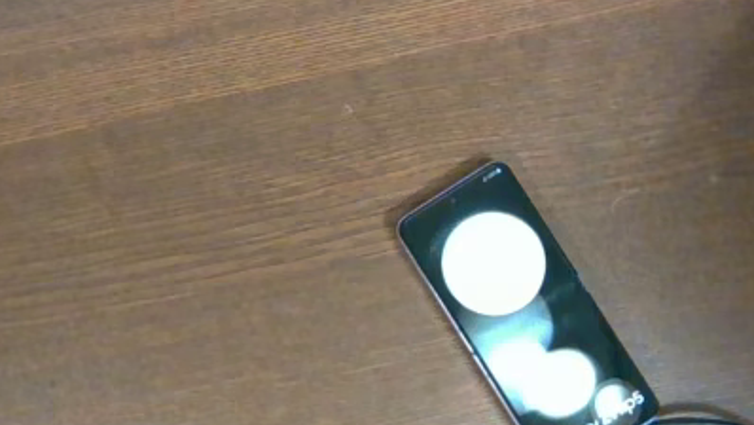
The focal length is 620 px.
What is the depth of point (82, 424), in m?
0.347
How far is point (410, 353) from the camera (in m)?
0.345
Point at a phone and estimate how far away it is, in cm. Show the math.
Pixel: (495, 268)
Edges: (472, 353), (582, 282)
Size in the image = √((582 - 472)² + (353 - 282)²) = 131 px
True size ≈ 7.1 cm
Depth = focal length × true size / size in the image = 620 × 7.1 / 131 = 33.6 cm
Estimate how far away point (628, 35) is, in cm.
34.5
